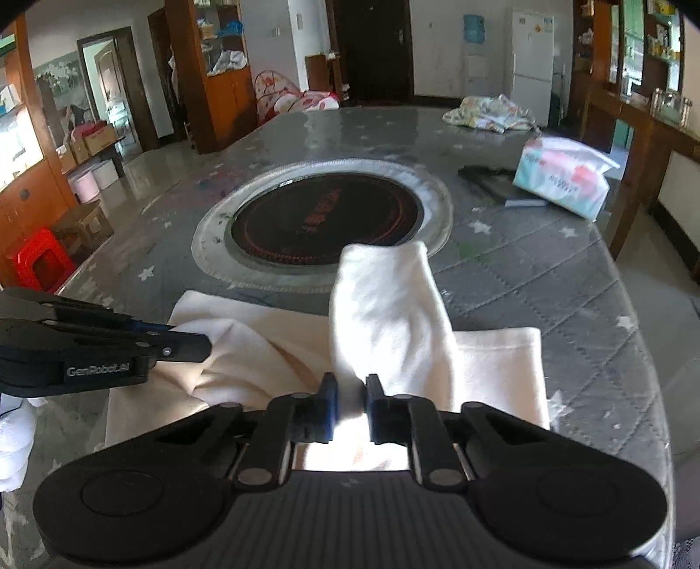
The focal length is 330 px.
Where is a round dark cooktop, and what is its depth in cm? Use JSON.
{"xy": [305, 220], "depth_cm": 36.1}
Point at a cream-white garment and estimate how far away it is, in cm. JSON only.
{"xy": [387, 324], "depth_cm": 21.5}
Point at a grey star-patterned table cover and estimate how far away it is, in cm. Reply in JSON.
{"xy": [509, 267], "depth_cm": 27.1}
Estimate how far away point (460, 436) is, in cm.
7.8
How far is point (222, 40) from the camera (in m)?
2.415
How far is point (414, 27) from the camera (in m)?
2.795
